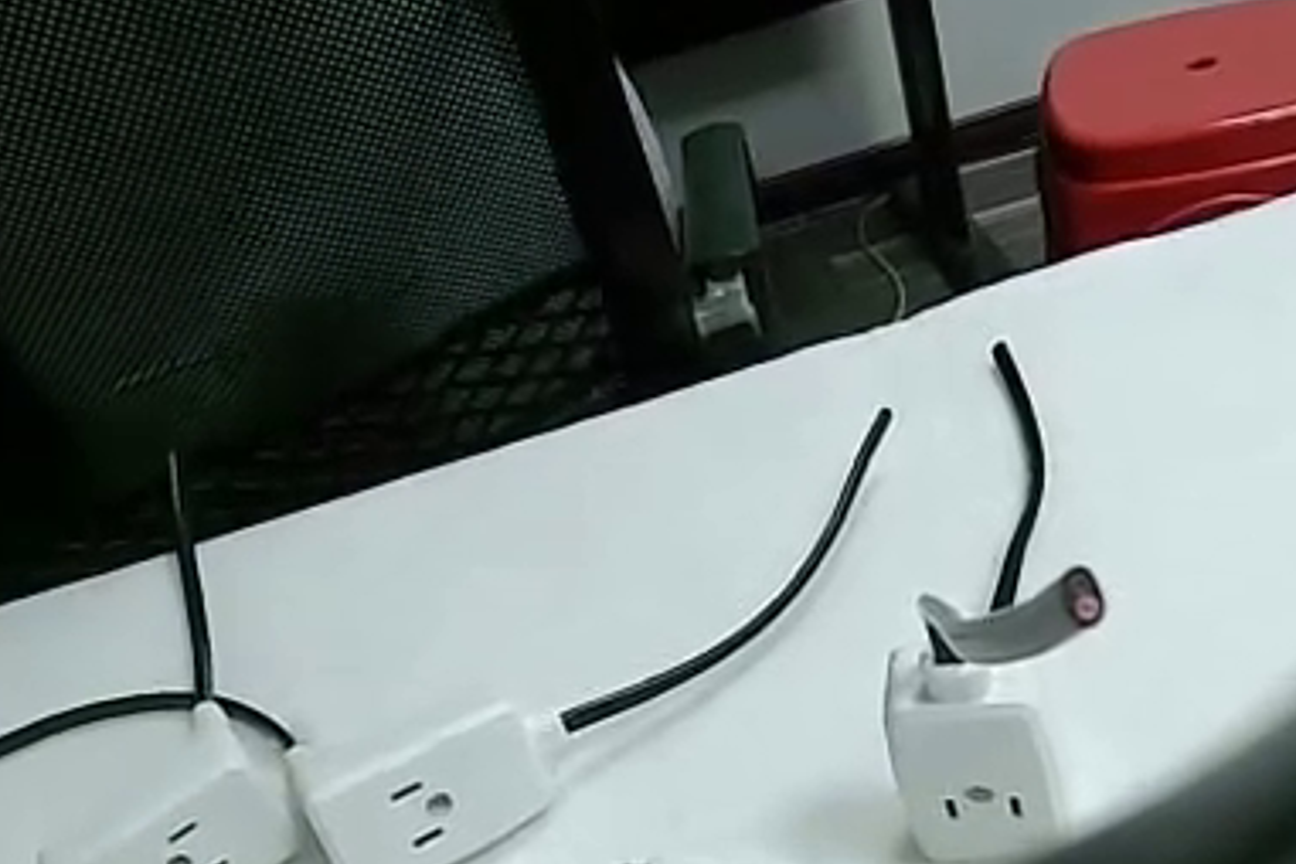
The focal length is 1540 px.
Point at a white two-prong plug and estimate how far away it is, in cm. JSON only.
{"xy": [964, 739], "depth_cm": 26.9}
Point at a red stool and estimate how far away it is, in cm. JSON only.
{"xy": [1192, 117], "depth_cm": 104.1}
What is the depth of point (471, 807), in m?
0.32
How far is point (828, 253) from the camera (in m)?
1.70
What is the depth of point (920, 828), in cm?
29.0
